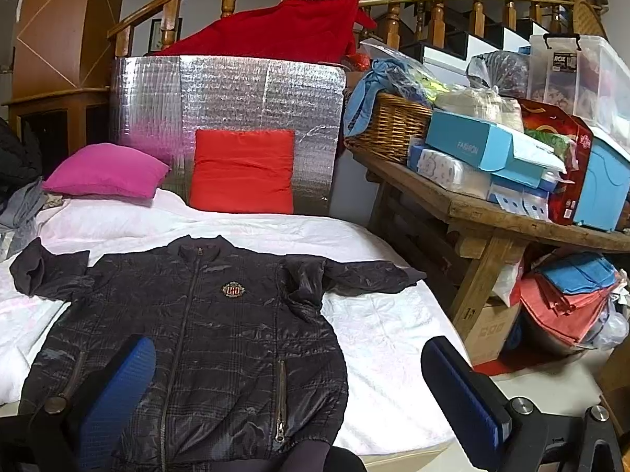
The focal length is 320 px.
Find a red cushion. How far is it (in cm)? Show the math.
Location: (243, 171)
Edge pixels: (193, 170), (291, 172)
Apparent size = √((291 − 193)² + (172 − 170)²) = 98 px
Real size ≈ 38.3 cm
Depth = focal length × real size ÷ apparent size = 320 × 38.3 ÷ 98 = 125.1 cm
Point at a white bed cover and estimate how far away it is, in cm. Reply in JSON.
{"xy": [382, 388], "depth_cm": 46.4}
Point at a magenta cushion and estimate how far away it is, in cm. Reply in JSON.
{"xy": [106, 169], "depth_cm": 87.3}
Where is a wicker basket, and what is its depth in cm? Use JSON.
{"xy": [397, 119], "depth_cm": 88.5}
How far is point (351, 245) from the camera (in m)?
0.920
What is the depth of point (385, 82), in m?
0.854
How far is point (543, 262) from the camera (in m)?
0.988
